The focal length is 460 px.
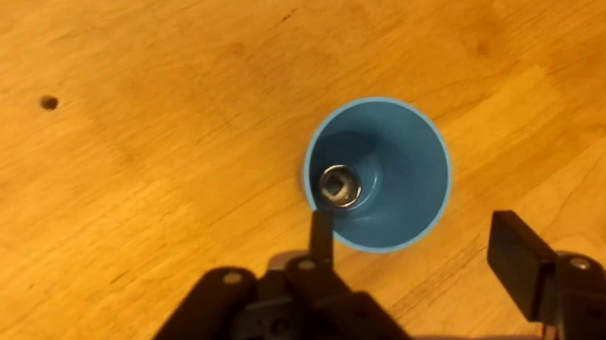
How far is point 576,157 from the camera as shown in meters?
0.330

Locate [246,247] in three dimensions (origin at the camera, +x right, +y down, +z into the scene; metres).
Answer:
(-0.036, 0.050, 0.298)

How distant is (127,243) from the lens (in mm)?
288

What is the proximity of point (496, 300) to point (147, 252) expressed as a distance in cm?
24.2

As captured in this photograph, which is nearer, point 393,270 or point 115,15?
point 115,15

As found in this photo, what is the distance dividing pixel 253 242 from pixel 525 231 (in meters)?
0.190

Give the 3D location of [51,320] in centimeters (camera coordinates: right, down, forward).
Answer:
(-14.9, 9.0, 28.3)

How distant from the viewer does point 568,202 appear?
0.329 meters

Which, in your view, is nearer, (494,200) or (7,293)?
(7,293)

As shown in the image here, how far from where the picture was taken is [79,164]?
0.933ft

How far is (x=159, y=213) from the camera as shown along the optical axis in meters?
0.291

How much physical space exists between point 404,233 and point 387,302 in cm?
10.6

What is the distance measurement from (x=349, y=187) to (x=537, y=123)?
0.504 feet

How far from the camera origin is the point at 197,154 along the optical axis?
0.962ft

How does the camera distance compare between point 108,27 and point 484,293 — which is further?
point 484,293

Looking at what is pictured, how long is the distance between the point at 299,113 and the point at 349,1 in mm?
82

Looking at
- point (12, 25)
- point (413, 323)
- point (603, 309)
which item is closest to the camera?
point (603, 309)

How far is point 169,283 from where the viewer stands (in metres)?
0.292

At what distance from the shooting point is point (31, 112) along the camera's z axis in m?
0.280

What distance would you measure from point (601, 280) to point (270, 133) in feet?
0.715

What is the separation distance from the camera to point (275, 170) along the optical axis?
0.983 ft

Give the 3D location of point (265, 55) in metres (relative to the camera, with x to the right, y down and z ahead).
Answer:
(-0.024, -0.073, 0.298)

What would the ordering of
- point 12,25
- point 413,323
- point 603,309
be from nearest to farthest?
1. point 603,309
2. point 12,25
3. point 413,323
